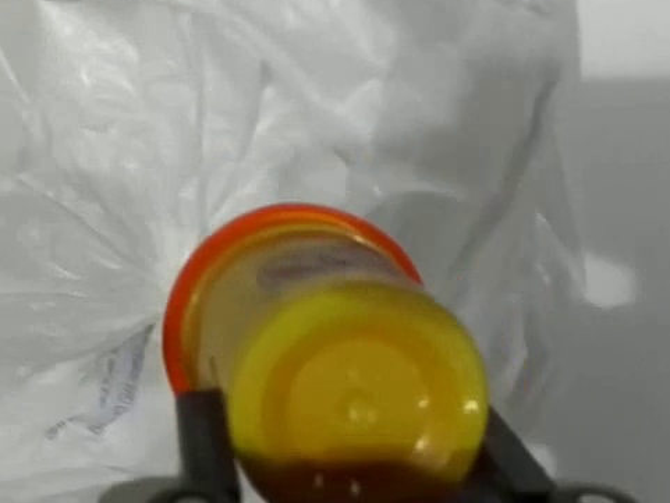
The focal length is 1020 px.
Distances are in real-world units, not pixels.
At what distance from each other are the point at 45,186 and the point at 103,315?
1.93 inches

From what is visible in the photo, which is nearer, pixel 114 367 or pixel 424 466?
pixel 424 466

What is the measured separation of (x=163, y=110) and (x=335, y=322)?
0.198m

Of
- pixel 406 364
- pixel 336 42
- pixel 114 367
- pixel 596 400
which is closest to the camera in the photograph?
pixel 406 364

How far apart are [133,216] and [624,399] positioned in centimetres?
18.6

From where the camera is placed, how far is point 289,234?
192mm

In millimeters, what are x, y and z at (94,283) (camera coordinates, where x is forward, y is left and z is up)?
(343, 82, -11)

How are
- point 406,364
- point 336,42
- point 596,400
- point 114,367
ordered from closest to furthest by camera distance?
point 406,364 → point 336,42 → point 114,367 → point 596,400

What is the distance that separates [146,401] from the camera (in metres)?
0.356

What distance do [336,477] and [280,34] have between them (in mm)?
199

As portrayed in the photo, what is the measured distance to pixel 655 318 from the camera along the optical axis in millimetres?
376

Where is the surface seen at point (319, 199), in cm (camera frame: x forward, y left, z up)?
(34.3, 0.6, 1.7)

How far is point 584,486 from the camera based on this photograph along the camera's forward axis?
0.137 metres

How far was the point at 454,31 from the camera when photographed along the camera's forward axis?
1.051 ft

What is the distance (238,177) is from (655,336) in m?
0.156

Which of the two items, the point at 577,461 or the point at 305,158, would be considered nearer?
the point at 305,158

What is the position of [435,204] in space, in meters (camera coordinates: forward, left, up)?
(0.343, -0.031, 0.015)

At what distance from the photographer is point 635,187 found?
36.1cm

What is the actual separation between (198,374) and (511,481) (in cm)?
6.6

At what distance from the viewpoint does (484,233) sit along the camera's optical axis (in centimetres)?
34.9

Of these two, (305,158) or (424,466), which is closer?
(424,466)

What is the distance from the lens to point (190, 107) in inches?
12.94

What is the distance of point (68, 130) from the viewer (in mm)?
327
